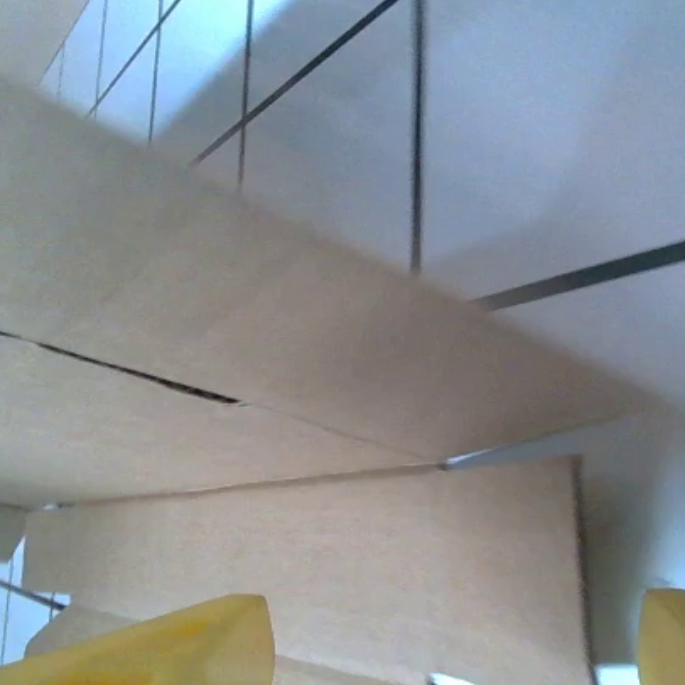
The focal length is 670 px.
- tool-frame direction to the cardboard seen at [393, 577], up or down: down
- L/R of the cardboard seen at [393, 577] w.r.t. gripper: left
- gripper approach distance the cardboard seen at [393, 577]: 57 mm
